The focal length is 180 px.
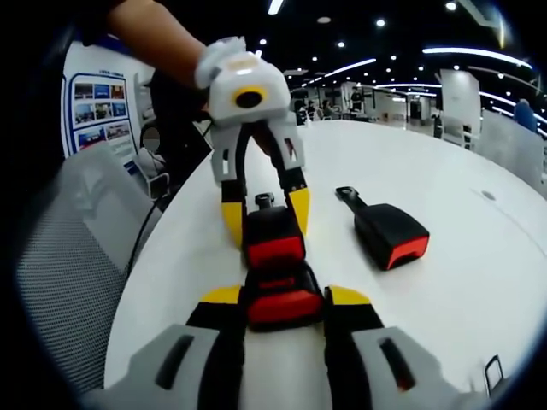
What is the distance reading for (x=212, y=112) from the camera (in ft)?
0.444

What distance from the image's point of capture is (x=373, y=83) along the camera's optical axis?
173.43 inches

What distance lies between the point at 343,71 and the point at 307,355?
6.885 metres

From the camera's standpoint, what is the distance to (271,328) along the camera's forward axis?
0.104 metres

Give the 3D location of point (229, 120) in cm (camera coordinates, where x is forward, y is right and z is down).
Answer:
(15.1, -4.8, -8.5)

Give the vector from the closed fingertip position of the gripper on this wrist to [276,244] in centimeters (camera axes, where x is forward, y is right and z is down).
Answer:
(1.2, -0.7, -3.5)

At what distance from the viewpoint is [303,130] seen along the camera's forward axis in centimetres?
96.1

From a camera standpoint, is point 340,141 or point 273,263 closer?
point 273,263

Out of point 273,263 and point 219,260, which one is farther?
point 219,260

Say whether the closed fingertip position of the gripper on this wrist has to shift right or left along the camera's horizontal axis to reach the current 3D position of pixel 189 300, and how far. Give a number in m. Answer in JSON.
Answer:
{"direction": "left", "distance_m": 0.083}

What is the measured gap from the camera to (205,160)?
0.631 m

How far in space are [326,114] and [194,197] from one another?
6.027 metres

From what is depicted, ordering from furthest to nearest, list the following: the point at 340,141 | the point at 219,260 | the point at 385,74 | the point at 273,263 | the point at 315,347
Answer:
the point at 385,74 > the point at 340,141 > the point at 219,260 > the point at 273,263 > the point at 315,347

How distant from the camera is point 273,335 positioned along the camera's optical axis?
0.327ft

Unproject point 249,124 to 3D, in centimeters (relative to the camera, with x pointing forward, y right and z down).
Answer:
(17.3, -3.3, -9.0)

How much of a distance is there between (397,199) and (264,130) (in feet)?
0.657

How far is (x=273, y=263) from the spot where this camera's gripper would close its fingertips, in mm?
24

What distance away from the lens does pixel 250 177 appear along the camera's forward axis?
1.214 ft

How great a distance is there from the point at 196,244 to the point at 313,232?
0.450 ft

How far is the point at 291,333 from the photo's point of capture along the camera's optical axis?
3.92 inches

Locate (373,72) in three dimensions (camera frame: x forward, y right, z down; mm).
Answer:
(4120, 3156, -4646)

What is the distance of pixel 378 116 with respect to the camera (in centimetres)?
477.2

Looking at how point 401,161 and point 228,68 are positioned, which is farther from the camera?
point 401,161

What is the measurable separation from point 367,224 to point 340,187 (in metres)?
0.119

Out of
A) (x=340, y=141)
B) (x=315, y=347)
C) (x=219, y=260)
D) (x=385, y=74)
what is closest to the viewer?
(x=315, y=347)

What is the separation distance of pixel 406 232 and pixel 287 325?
0.116 metres

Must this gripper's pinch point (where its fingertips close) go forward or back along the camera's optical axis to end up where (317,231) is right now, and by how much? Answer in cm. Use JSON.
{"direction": "forward", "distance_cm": 6.3}
